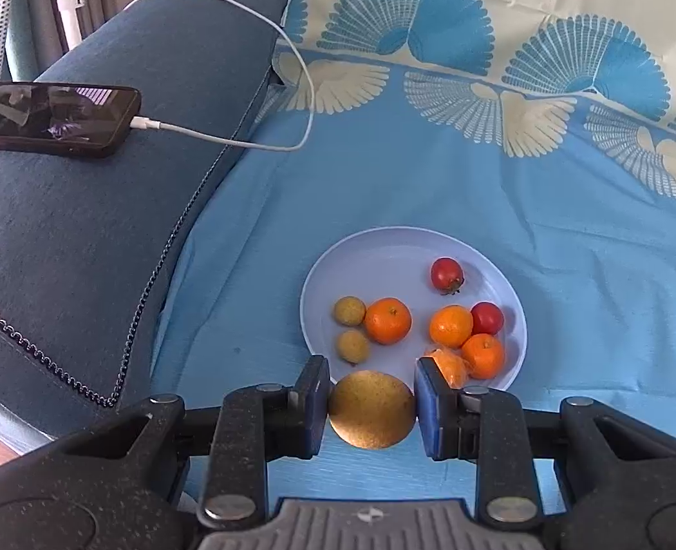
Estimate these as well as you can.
<question>The pale blue plate at x=388, y=247 or the phone at x=47, y=119: which one is nearer the camera?</question>
<answer>The phone</answer>
<question>distance from camera to the spot at pixel x=471, y=176? (Unit: cm)</question>
<answer>55.2 cm</answer>
<question>The spot at pixel x=99, y=200 is how far from the camera? (Unit: cm)</question>
<answer>31.3 cm</answer>
<question>i need the depth for the round yellow-brown fruit at x=370, y=409
(Unit: cm)</question>
<answer>13.0 cm</answer>
<question>Work out how far the spot at pixel x=532, y=113 is from the camera's viewpoint. (Unit: cm)</question>
<answer>63.1 cm</answer>
<question>How far would I have to move to get from the round yellow-brown fruit at x=370, y=409 to the pale blue plate at x=388, y=247 in a straight line? (Unit: cm)</question>
<answer>33.9 cm</answer>
